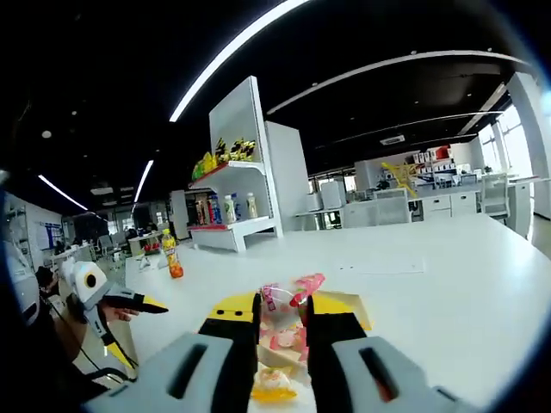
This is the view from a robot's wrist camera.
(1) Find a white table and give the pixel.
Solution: (430, 283)
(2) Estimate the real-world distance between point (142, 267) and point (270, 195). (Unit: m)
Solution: Roughly 0.99 m in a straight line.
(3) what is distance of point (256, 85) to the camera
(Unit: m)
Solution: It's 1.25 m away.
